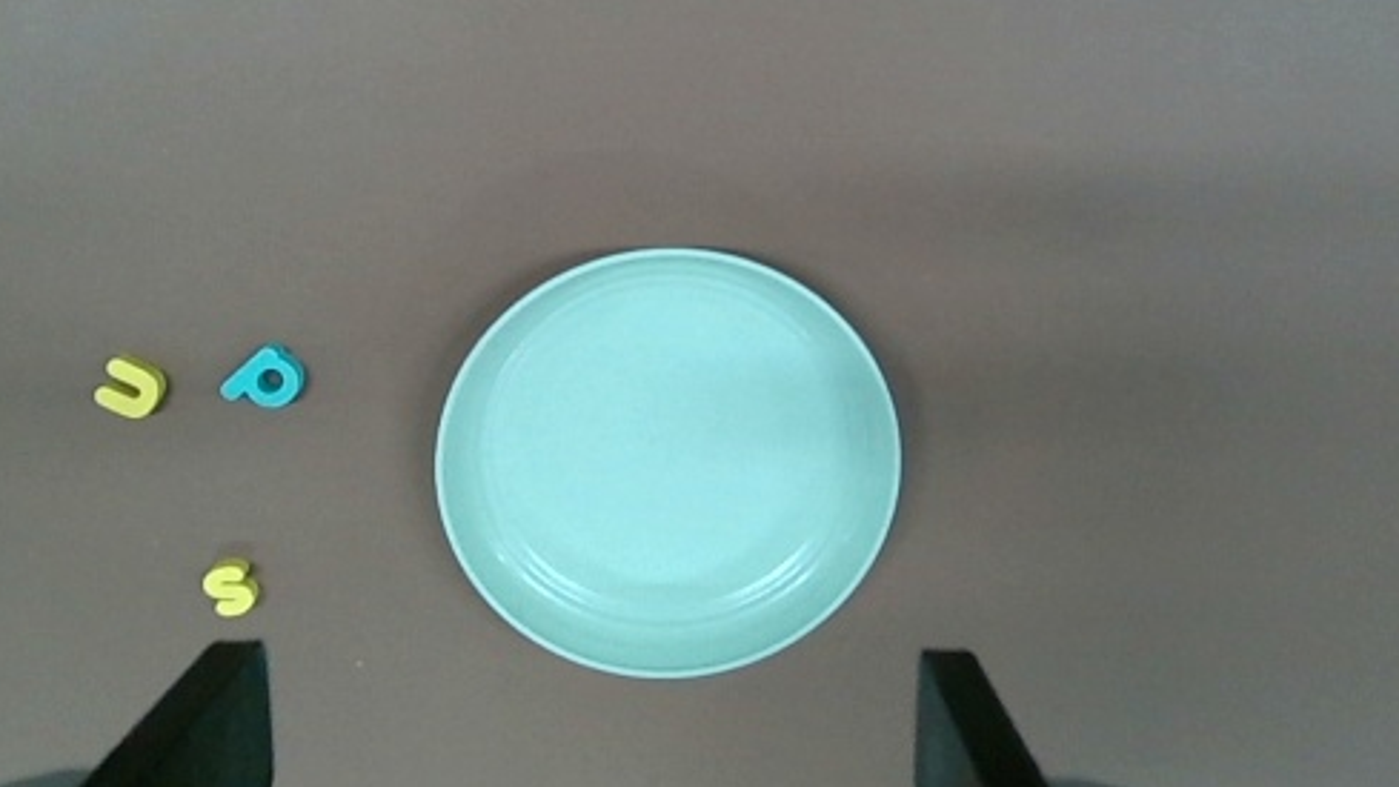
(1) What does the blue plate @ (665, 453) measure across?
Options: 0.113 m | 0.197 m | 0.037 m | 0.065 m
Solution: 0.197 m
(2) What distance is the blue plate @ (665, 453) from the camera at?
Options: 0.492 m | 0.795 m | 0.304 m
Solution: 0.492 m
